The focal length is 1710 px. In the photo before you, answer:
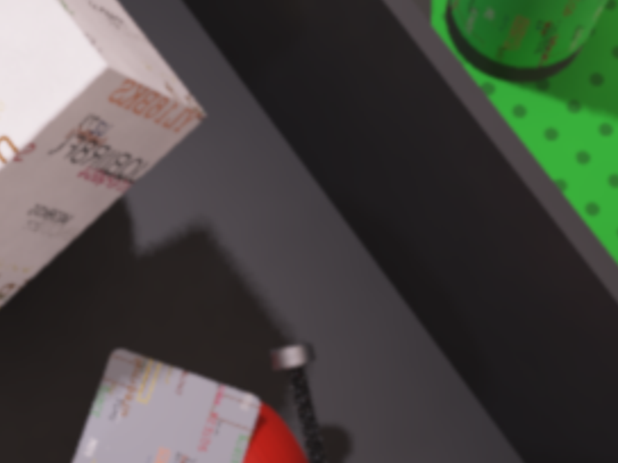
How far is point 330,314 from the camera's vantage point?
0.678 meters

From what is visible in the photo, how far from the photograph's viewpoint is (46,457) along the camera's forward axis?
0.648 metres

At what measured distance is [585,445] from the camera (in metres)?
0.597

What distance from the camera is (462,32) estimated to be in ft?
2.338
